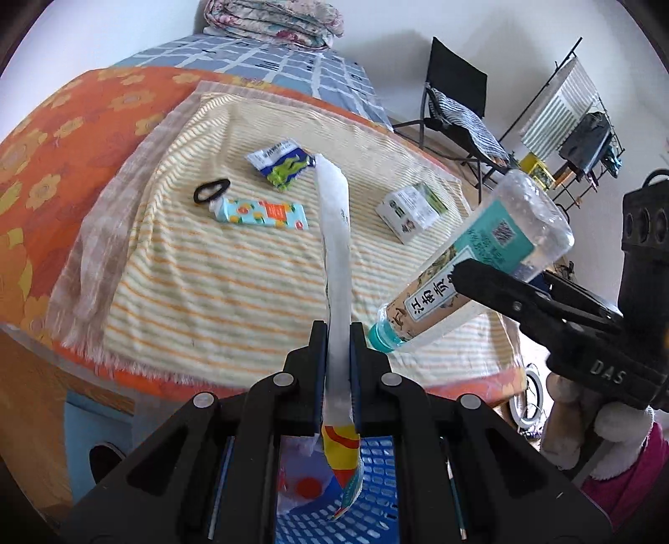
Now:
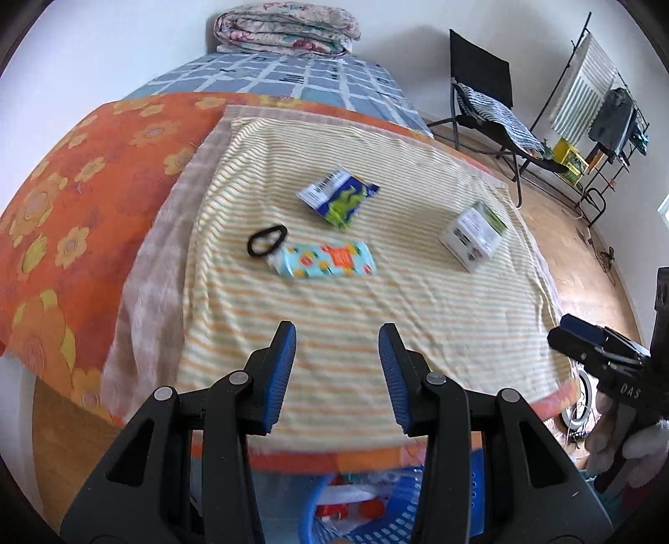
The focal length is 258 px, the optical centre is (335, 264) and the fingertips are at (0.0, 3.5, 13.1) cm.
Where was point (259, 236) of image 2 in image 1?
[205, 187]
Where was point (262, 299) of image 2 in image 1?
[199, 238]
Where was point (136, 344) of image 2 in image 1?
[84, 269]
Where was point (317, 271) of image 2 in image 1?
[251, 219]
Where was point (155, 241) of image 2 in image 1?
[116, 187]
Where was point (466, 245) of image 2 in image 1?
[400, 216]
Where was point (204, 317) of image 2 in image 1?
[146, 247]
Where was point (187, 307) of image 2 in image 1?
[133, 239]
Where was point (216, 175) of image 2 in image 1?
[179, 136]
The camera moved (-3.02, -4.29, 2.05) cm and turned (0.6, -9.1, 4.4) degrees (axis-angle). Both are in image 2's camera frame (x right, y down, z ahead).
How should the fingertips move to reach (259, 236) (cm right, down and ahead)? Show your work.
Same point in image 1: (205, 187)
Lens distortion: too large to triangulate
Depth by eye ~ 24.2 cm
Right of the camera ~ -7.4 cm
Down from the camera ~ -2.7 cm
From the fingertips = (right, down, depth) - fingertips = (-7.4, -2.7, 24.2) - (0.0, 3.5, 13.1) = (-7.4, -6.2, 11.1) cm
Between the fingers? no
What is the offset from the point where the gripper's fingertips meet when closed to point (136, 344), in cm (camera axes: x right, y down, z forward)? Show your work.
Same point in image 1: (84, 269)
Lens distortion: too large to triangulate
Depth by eye ~ 14.8 cm
Right of the camera ~ -15.4 cm
Down from the camera ~ 6.2 cm
From the fingertips = (right, down, depth) - fingertips = (-15.4, 6.2, 14.8) - (0.0, 3.5, 13.1) = (-15.4, 2.7, 1.7) cm
Between the fingers? no
